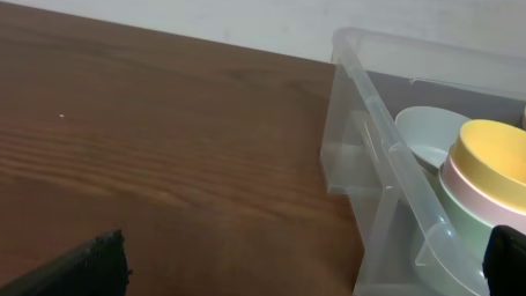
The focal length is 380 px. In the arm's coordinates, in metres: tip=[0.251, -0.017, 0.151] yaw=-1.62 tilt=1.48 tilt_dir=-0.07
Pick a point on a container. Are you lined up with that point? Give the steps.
Container: at (371, 126)
Where the gripper would land if lowered vertically: below the image
Offset right in the image ≈ 0.058 m
Offset up in the image ≈ 0.141 m
Image right, in the arm's axes = (cos(yaw), sin(yaw)) = (cos(-1.62), sin(-1.62)) = (-0.049, -0.999)
Image up, in the arm's axes = (-sin(yaw), cos(yaw)) = (0.999, -0.049)
Move = offset right · image right + offset up · image up = 0.058 · (-0.049, -0.999) + 0.141 · (0.999, -0.049) = (0.138, -0.065) m
New position = tip + move = (0.251, -0.017) + (0.138, -0.065) = (0.389, -0.082) m
Length of the move = √(0.138² + (-0.065)²) = 0.153 m
Lined up (within 0.02 m)? 0.153 ≥ 0.02, so no
